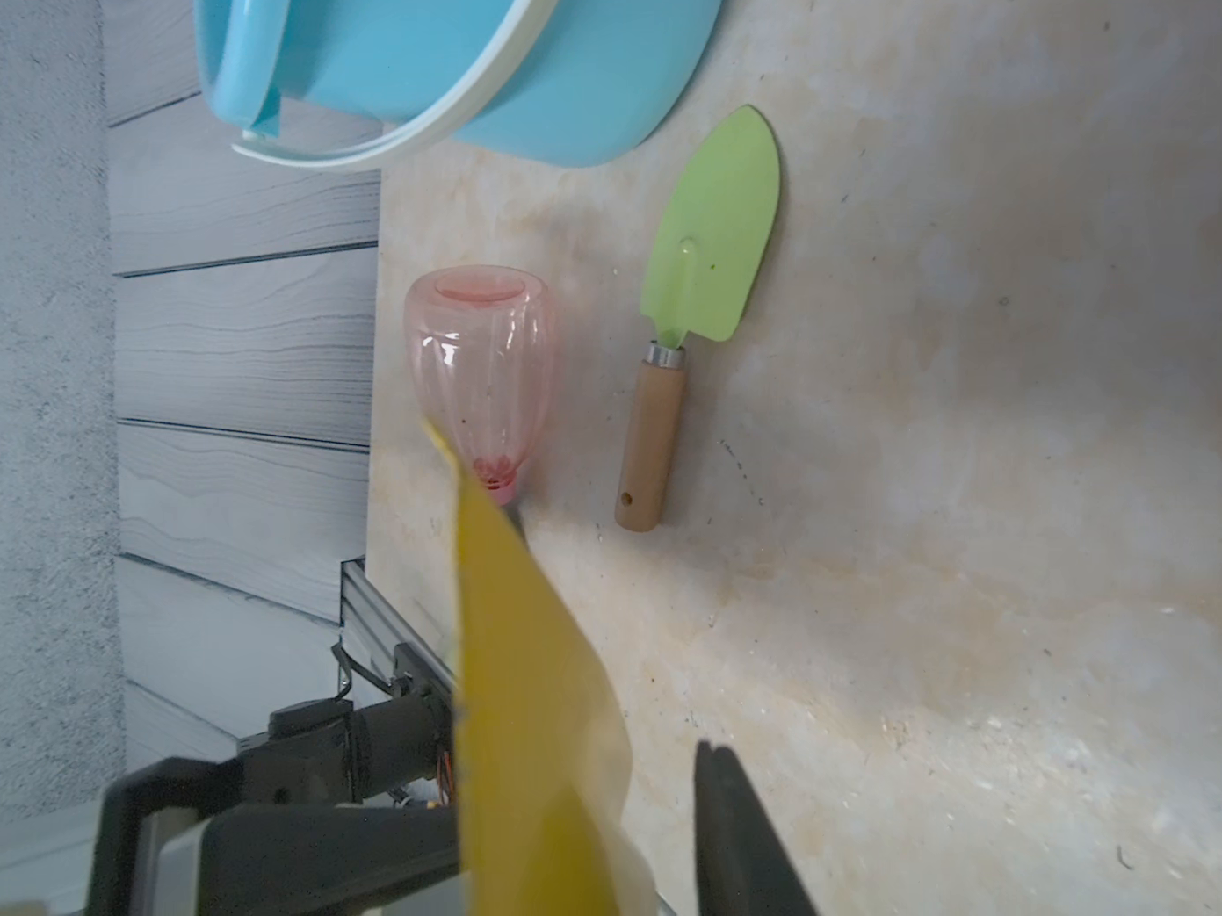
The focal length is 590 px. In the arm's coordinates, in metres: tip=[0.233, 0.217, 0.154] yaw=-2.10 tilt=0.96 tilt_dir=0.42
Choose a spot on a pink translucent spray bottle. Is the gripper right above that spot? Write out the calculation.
Pink translucent spray bottle: at (475, 310)
Spot straight below the gripper: (984, 607)
Offset right in the image ≈ -0.214 m
Offset up in the image ≈ 0.110 m
Image right, in the arm's axes = (cos(yaw), sin(yaw)) = (cos(-2.10), sin(-2.10)) = (-0.505, -0.863)
Image up, in the arm's axes = (-sin(yaw), cos(yaw)) = (0.863, -0.505)
Move = offset right × image right + offset up × image up = -0.214 × (-0.505, -0.863) + 0.110 × (0.863, -0.505) = (0.203, 0.129) m
New position = tip + move = (0.233, 0.217) + (0.203, 0.129) = (0.436, 0.346) m
Length of the move = √(0.203² + 0.129²) = 0.241 m
Lined up (within 0.02 m)? 0.241 ≥ 0.02, so no
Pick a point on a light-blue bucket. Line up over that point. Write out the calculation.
Light-blue bucket: at (493, 3)
Spot straight below the gripper: (984, 607)
Offset right in the image ≈ -0.106 m
Offset up in the image ≈ 0.183 m
Image right, in the arm's axes = (cos(yaw), sin(yaw)) = (cos(-2.10), sin(-2.10)) = (-0.505, -0.863)
Image up, in the arm's axes = (-sin(yaw), cos(yaw)) = (0.863, -0.505)
Move = offset right × image right + offset up × image up = -0.106 × (-0.505, -0.863) + 0.183 × (0.863, -0.505) = (0.211, -0.001) m
New position = tip + move = (0.233, 0.217) + (0.211, -0.001) = (0.444, 0.216) m
Length of the move = √(0.211² + (-0.001)²) = 0.211 m
Already lined up (within 0.02 m)? 0.211 ≥ 0.02, so no
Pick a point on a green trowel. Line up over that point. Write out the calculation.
Green trowel: at (716, 226)
Spot straight below the gripper: (984, 607)
Offset right in the image ≈ -0.103 m
Offset up in the image ≈ 0.136 m
Image right, in the arm's axes = (cos(yaw), sin(yaw)) = (cos(-2.10), sin(-2.10)) = (-0.505, -0.863)
Image up, in the arm's axes = (-sin(yaw), cos(yaw)) = (0.863, -0.505)
Move = offset right × image right + offset up × image up = -0.103 × (-0.505, -0.863) + 0.136 × (0.863, -0.505) = (0.169, 0.020) m
New position = tip + move = (0.233, 0.217) + (0.169, 0.020) = (0.402, 0.237) m
Length of the move = √(0.169² + 0.020²) = 0.170 m
Already lined up (within 0.02 m)? 0.170 ≥ 0.02, so no
